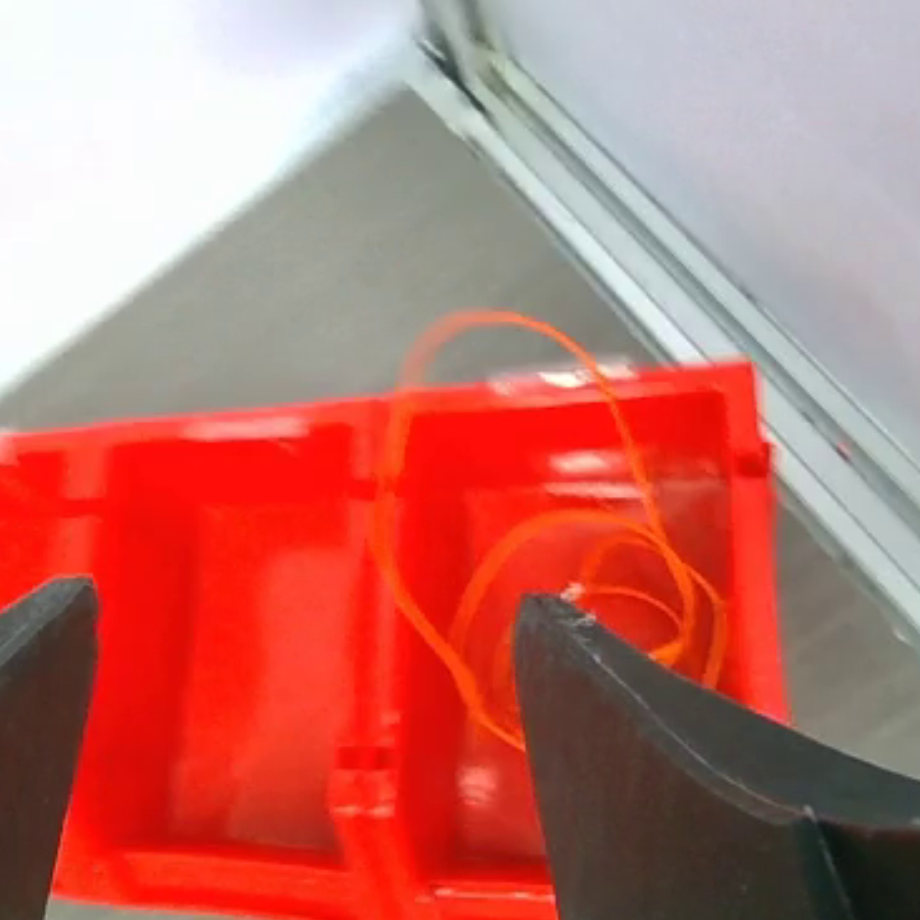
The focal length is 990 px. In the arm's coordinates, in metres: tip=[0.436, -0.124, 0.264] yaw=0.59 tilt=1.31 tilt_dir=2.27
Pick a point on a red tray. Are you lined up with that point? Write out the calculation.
Red tray: at (290, 767)
Going straight down, the gripper lands at: (568, 804)
Gap right in the image ≈ -0.106 m
Gap up in the image ≈ 0.018 m
Image right, in the arm's axes = (cos(yaw), sin(yaw)) = (cos(0.59), sin(0.59)) = (0.831, 0.556)
Image up, in the arm's axes = (-sin(yaw), cos(yaw)) = (-0.556, 0.831)
Move = gap right × image right + gap up × image up = -0.106 × (0.831, 0.556) + 0.018 × (-0.556, 0.831) = (-0.098, -0.044) m
Target = tip + move = (0.436, -0.124) + (-0.098, -0.044) = (0.338, -0.168) m
Length of the move = √((-0.098)² + (-0.044)²) = 0.107 m
Lined up (within 0.02 m)? 0.107 ≥ 0.02, so no
